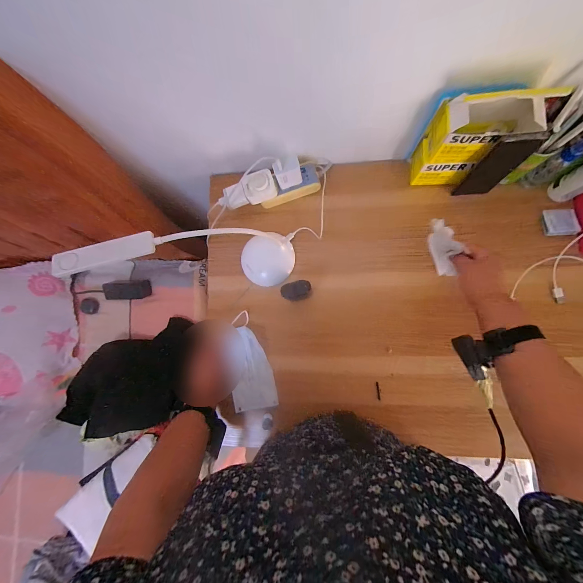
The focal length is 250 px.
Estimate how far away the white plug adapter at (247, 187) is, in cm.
52.6
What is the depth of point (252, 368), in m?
0.532
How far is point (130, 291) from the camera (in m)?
0.807
